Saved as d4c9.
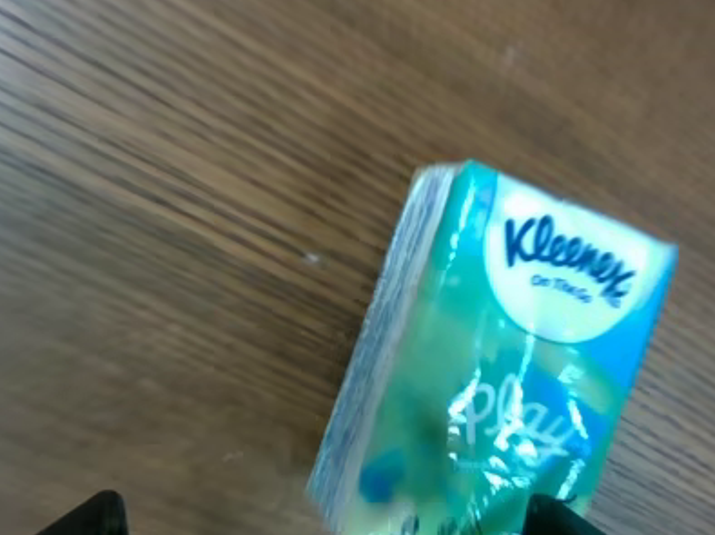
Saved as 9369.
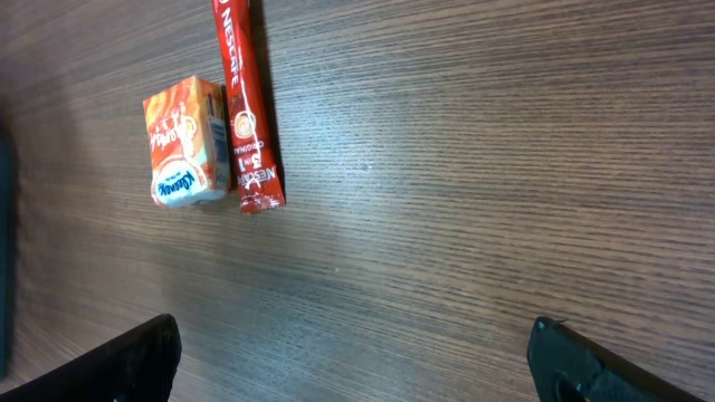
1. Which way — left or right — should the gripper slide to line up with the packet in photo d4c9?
right
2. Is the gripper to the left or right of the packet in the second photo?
right
